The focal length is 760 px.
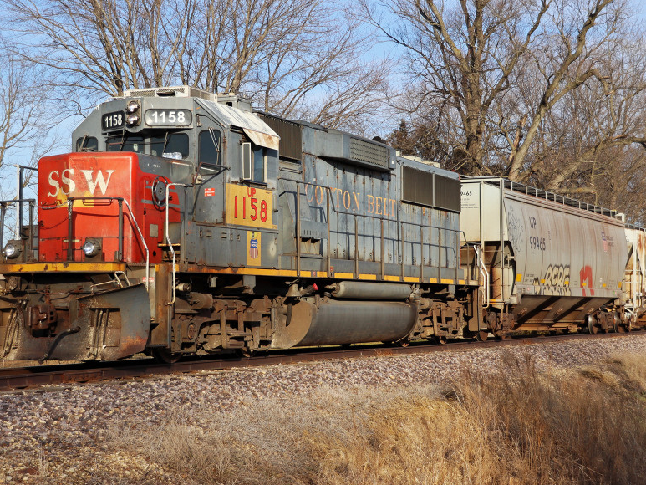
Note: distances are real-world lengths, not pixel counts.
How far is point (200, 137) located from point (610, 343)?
1124 centimetres

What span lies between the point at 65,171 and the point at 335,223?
4.86 m

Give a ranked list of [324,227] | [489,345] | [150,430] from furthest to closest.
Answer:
[489,345]
[324,227]
[150,430]

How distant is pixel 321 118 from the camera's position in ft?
73.9

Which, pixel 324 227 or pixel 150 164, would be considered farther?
pixel 324 227

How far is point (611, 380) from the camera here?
35.5 feet

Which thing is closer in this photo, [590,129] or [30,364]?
[30,364]

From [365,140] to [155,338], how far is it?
20.5 ft

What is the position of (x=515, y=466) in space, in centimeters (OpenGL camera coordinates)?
(149, -173, -584)

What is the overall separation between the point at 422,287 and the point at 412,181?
2237 millimetres

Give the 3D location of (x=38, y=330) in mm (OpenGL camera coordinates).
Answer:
(-3555, -1100, -9548)

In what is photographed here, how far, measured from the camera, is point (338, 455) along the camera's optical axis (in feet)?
20.1

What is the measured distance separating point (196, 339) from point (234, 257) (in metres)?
1.28

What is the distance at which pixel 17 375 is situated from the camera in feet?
30.2

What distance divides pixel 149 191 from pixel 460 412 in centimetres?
536

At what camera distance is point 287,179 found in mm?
12324

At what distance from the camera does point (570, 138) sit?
3416cm

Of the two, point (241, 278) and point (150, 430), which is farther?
point (241, 278)

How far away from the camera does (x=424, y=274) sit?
15.7m

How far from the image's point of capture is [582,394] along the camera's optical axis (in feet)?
26.4

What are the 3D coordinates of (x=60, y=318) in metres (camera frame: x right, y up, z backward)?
(-3.30, -0.95, -9.63)

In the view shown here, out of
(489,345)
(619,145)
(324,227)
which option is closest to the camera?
(324,227)

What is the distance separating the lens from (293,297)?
12488 mm
